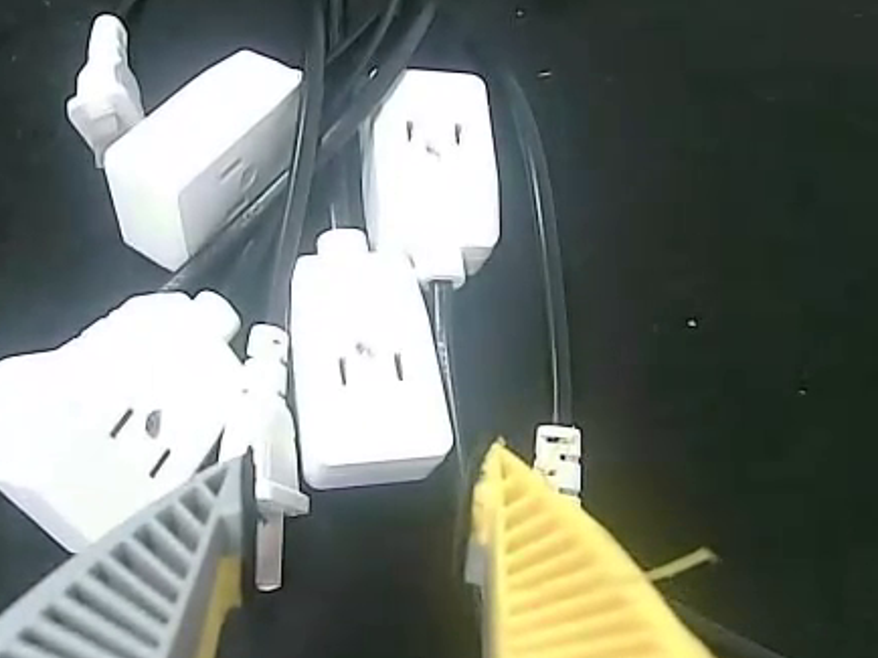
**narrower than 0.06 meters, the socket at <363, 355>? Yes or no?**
yes

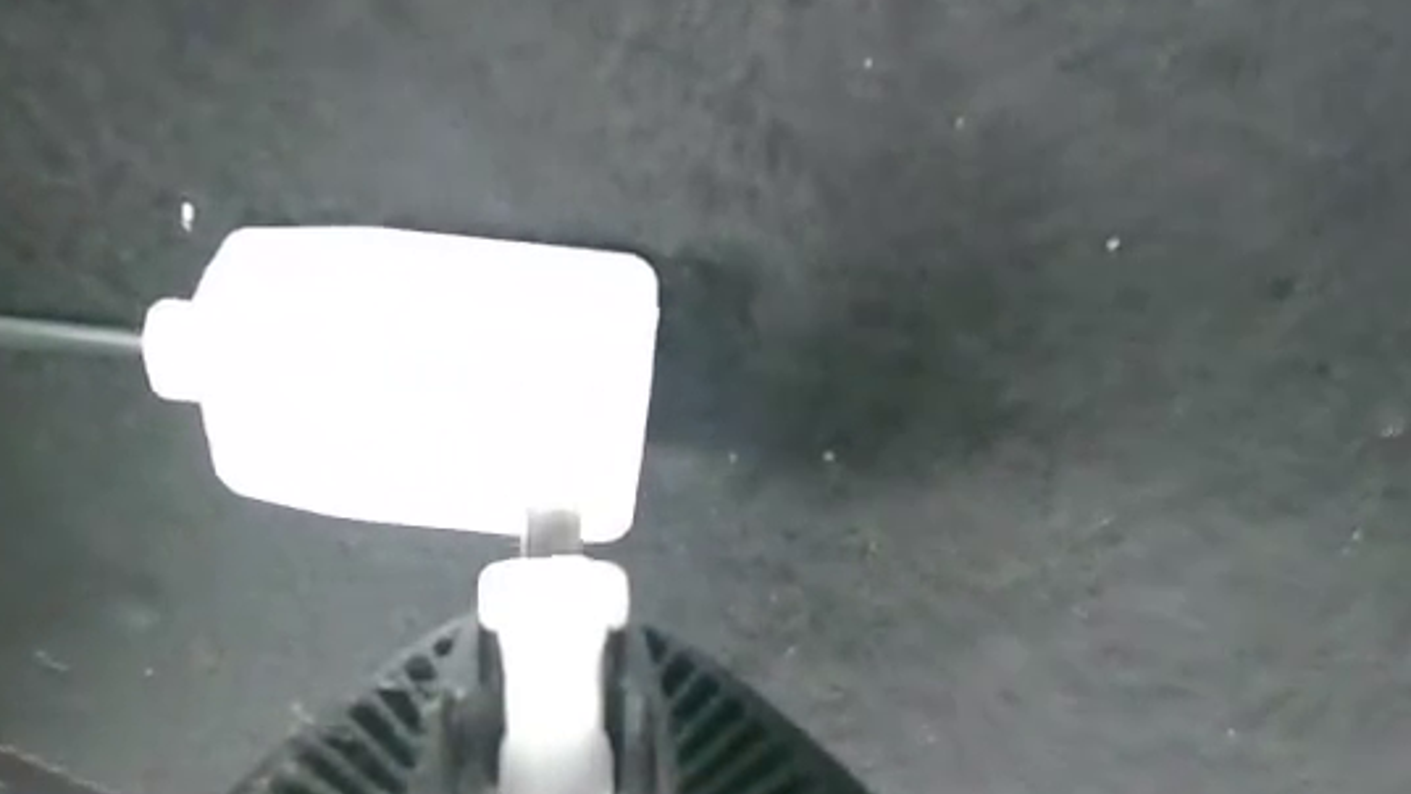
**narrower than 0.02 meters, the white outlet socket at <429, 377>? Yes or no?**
no

